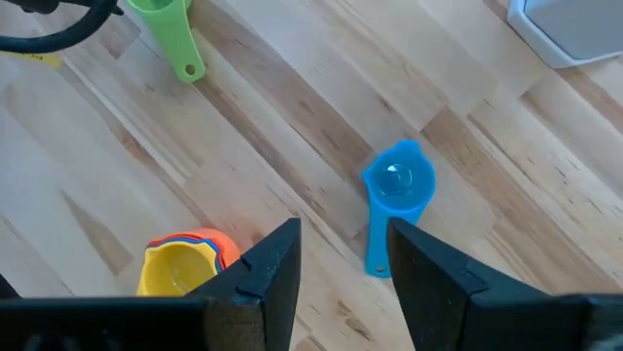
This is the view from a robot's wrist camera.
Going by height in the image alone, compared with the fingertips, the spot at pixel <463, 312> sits lower.
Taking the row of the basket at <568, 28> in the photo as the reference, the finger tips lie below it.
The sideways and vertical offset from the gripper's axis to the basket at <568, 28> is 19.5 cm to the right and 7.9 cm up.
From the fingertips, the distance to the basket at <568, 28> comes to 28.2 cm.
